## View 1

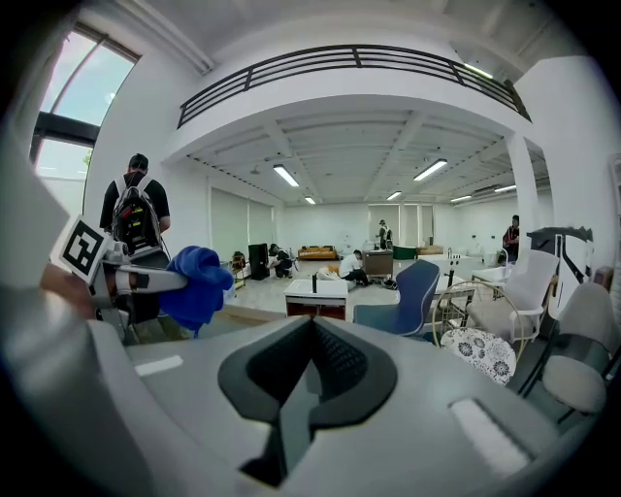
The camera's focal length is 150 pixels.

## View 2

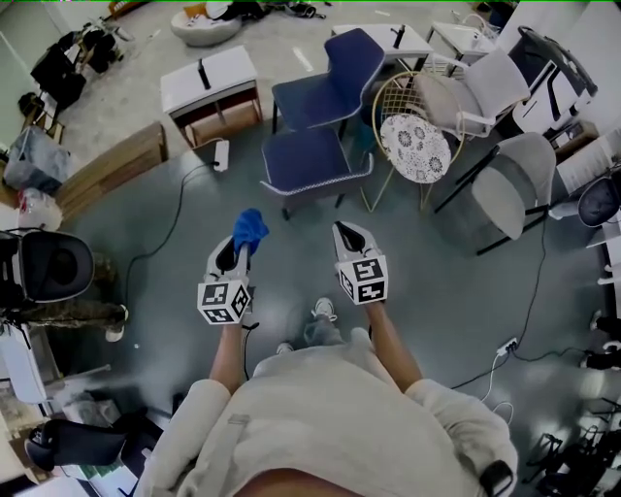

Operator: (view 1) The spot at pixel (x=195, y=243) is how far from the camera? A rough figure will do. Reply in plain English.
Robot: The depth of the spot at pixel (x=195, y=243) is 2.6 meters.
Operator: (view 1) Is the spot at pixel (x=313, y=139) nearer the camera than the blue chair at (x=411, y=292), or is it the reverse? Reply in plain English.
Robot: Measured from the camera, the closer of the spot at pixel (x=313, y=139) and the blue chair at (x=411, y=292) is the blue chair at (x=411, y=292).
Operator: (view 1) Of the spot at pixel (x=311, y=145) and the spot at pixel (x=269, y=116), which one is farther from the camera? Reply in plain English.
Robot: Of the spot at pixel (x=269, y=116) and the spot at pixel (x=311, y=145), the one sitting further away is the spot at pixel (x=311, y=145).
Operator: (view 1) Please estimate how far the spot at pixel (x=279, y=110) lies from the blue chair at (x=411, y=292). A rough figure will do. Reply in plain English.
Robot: The actual distance between the spot at pixel (x=279, y=110) and the blue chair at (x=411, y=292) is close to 2.0 meters.
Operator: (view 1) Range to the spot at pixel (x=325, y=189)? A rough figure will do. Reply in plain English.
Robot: Along the camera's viewing axis, the spot at pixel (x=325, y=189) is 5.0 meters out.
